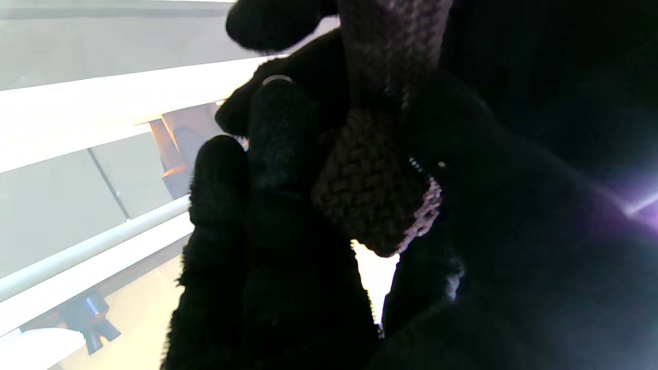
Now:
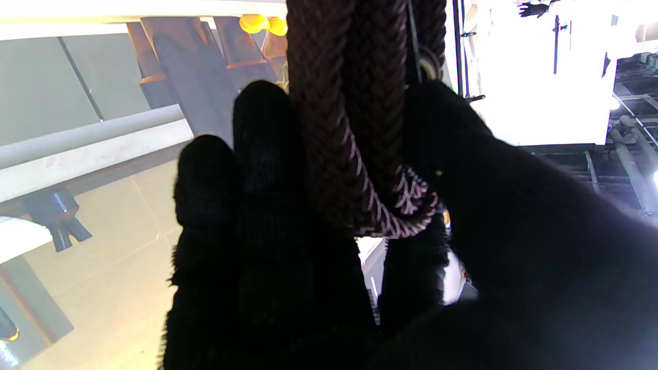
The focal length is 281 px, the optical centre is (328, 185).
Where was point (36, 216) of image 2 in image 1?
[70, 323]
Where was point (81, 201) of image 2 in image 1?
[111, 301]
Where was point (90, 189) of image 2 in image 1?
[119, 288]
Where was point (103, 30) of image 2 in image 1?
[128, 133]
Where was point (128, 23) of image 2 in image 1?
[151, 122]
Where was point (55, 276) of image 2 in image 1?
out of view
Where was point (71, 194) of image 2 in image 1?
[101, 296]
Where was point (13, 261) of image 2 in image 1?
[50, 368]
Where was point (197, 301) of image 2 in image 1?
on the gripper
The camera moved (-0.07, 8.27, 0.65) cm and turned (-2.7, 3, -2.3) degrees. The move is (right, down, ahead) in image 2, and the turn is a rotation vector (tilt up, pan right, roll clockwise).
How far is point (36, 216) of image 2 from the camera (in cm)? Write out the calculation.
Same point in image 1: (70, 323)
Lens distortion: small
Corrected for the turn = (70, 323) rotated by (2.7, -3, 2.3) degrees = (42, 303)
Shift in y = 303 - 216 = 87 px
Pixels from centre = 303 - 185 = 118 px
Depth = (focal length * move down - pixels from centre * move ahead) / shift = (281 * 8.27 - 118 * 0.65) / 87 = (2323.87 - 76.7) / 87 = 2247.17 / 87 = 25.8 cm
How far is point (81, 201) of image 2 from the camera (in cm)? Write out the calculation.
Same point in image 1: (111, 301)
Lens distortion: small
Corrected for the turn = (111, 301) rotated by (2.7, -3, 2.3) degrees = (86, 281)
Shift in y = 281 - 201 = 80 px
Pixels from centre = 281 - 185 = 96 px
Depth = (focal length * move down - pixels from centre * move ahead) / shift = (281 * 8.27 - 96 * 0.65) / 80 = (2323.87 - 62.4) / 80 = 2261.47 / 80 = 28.3 cm
